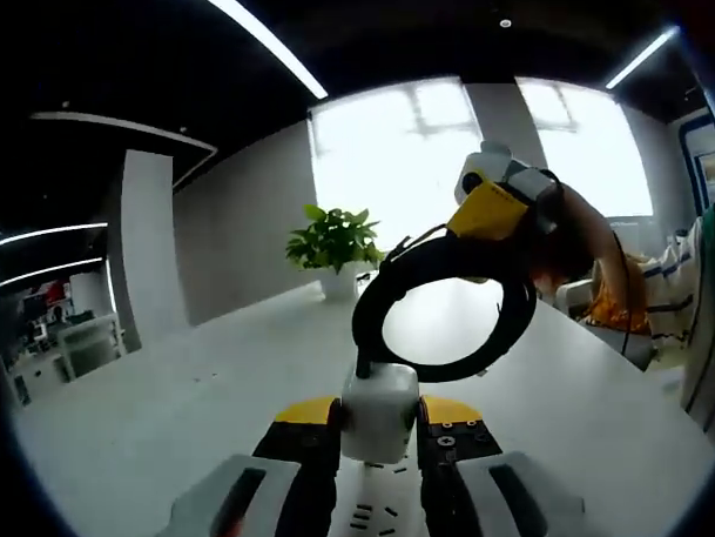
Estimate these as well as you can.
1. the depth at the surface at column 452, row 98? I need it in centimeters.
around 197 centimeters
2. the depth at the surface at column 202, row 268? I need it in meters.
around 2.83 meters
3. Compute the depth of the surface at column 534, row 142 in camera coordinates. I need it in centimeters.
around 177 centimeters
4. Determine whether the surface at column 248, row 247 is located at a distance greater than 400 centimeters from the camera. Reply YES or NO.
NO
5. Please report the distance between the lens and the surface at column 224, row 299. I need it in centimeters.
around 280 centimeters
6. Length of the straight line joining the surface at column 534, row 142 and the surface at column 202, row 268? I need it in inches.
around 162 inches
